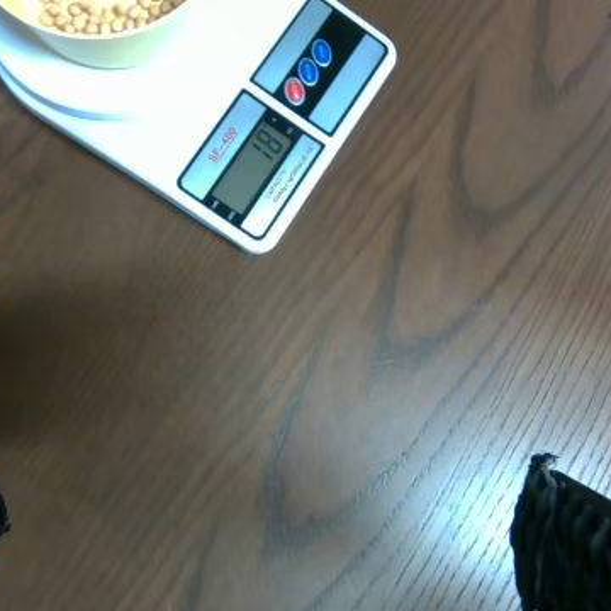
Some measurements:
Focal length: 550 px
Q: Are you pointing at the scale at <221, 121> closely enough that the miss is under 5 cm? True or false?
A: true
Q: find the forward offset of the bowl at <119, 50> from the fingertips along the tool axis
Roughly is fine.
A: roughly 21 cm
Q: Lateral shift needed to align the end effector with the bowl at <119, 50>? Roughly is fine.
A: 7 cm to the left
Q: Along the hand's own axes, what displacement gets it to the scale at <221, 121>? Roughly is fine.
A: 2 cm to the left, 3 cm up, 24 cm forward
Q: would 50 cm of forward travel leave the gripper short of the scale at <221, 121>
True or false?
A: false
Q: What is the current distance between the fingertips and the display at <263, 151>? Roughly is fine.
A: roughly 24 cm
